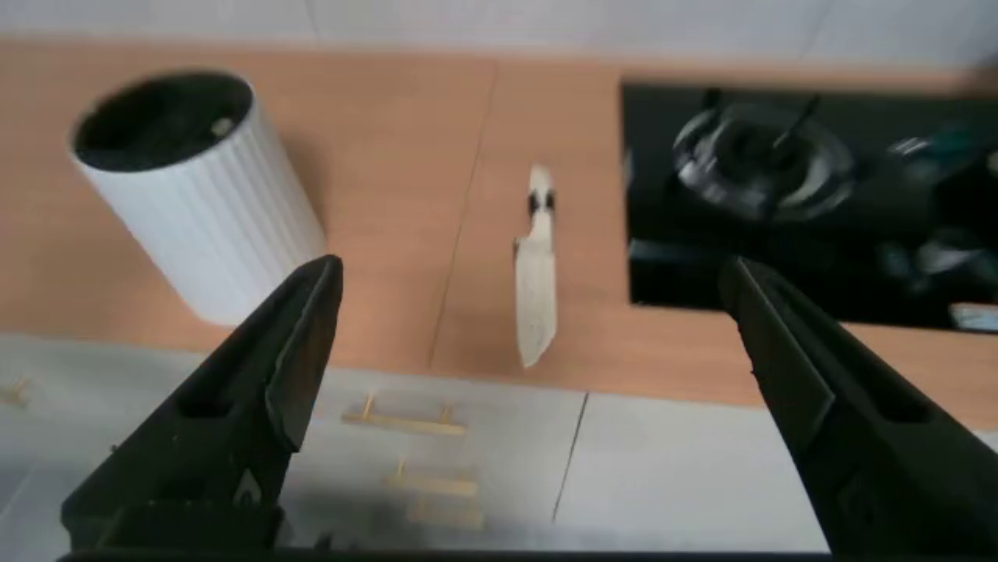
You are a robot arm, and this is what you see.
So how far away from us is the knife at 537,289 in this picture in millimeters?
510 mm.
Would the knife at 537,289 go between two walls 76 mm apart?
Yes.
What's the straight distance from the knife at 537,289 over to the holder at 195,195 in millimeters?
305 mm.
